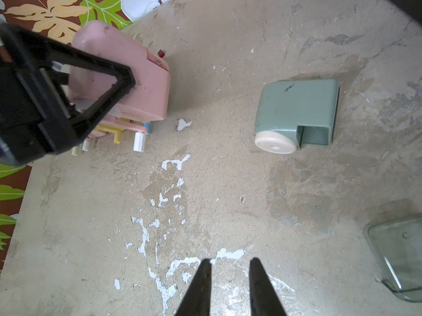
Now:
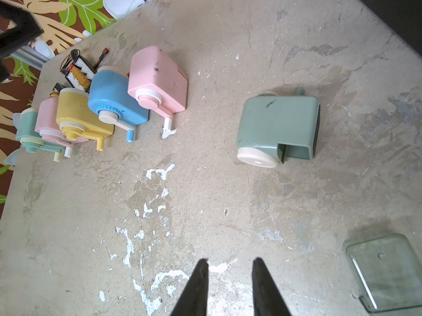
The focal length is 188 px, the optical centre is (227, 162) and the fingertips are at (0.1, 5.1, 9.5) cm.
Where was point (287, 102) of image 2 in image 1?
[306, 85]
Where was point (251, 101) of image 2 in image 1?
[269, 87]
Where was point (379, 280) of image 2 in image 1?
[404, 262]
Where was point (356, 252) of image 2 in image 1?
[378, 235]
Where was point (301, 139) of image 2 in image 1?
[322, 119]
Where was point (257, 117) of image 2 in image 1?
[275, 102]
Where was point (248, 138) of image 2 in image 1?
[266, 122]
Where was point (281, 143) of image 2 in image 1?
[301, 125]
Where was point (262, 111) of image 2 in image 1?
[281, 95]
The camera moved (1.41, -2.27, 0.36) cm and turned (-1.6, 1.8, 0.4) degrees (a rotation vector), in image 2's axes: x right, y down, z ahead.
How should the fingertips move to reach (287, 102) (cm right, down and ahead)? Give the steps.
In image 1: (306, 85)
Lens distortion: small, but non-square pixels can throw off triangulation
Depth by eye ~ 18.8 cm
Right of the camera ~ 6.0 cm
Down from the camera ~ -5.6 cm
From the fingertips = (right, down, depth) - fingertips = (6.0, -5.6, 18.8) - (0.1, 5.1, 9.5) = (5.9, -10.7, 9.3) cm
Between the fingers? no
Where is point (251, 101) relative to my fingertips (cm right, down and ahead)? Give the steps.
In image 1: (269, 87)
Lens distortion: small
Corrected for the turn = (269, 87) rotated by (1.6, -1.8, -0.4) degrees = (263, 81)
Disparity in y = 81 - 101 = -20 px
Pixels from centre = 81 - 162 = -81 px
Depth = (focal length * move down - pixels from centre * move ahead) / disparity = (188 * (-2.27) - (-81) * 0.36) / (-20) = (-426.76 - (-29.16)) / (-20) = -397.6 / (-20) = 19.9 cm
Right of the camera ~ 2.5 cm
Down from the camera ~ -6.0 cm
From the fingertips = (right, down, depth) - fingertips = (2.5, -6.0, 19.9) - (0.1, 5.1, 9.5) = (2.4, -11.1, 10.4) cm
Between the fingers? no
